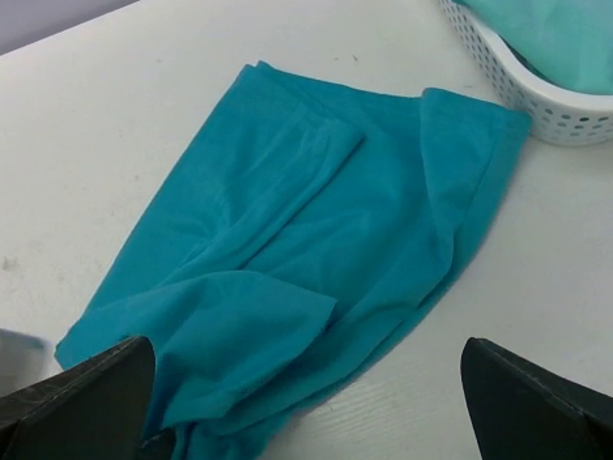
<question>If the gripper's fingertips can go 0.7 m, is the basket at (544, 110) close enough to reach in a straight line?</question>
<answer>yes</answer>
<question>In image coordinates, is the basket at (544, 110) located right or left of the teal t-shirt at (310, 213)?</question>
<answer>right</answer>
<question>Regarding the picture, is the teal t-shirt at (310, 213) down or up from the basket at (544, 110)?</question>
<answer>down</answer>
